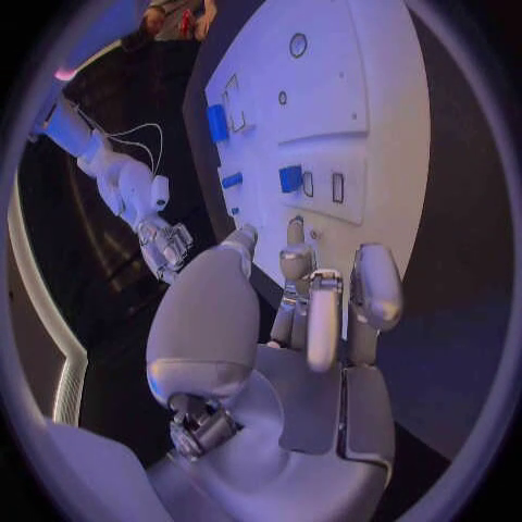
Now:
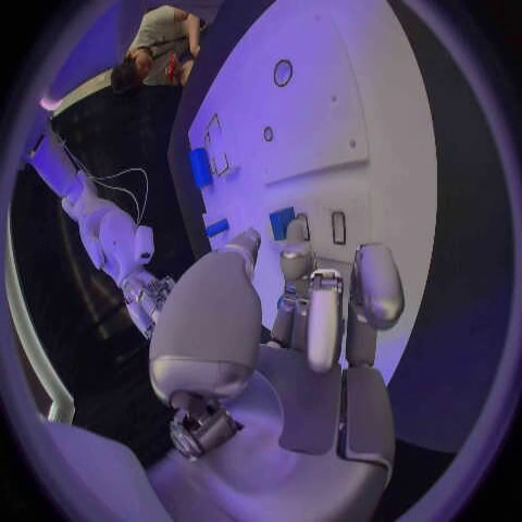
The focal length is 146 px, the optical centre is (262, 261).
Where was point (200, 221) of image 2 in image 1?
[216, 173]
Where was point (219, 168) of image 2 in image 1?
[235, 124]
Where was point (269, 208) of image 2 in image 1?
[279, 164]
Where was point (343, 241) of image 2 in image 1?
[341, 200]
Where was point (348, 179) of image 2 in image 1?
[349, 147]
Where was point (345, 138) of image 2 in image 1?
[348, 110]
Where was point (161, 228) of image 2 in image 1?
[176, 181]
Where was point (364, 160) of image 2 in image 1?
[365, 131]
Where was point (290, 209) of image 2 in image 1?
[298, 167]
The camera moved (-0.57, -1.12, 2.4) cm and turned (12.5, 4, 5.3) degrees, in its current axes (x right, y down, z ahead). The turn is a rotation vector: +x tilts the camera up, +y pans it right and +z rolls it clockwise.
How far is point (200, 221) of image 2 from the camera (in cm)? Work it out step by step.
Match in image 1: (216, 173)
Lens distortion: too large to triangulate
Depth by eye ≈ 38.7 cm
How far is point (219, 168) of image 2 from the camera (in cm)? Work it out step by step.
Match in image 1: (235, 124)
Lens distortion: too large to triangulate
Depth by eye ≈ 18.9 cm
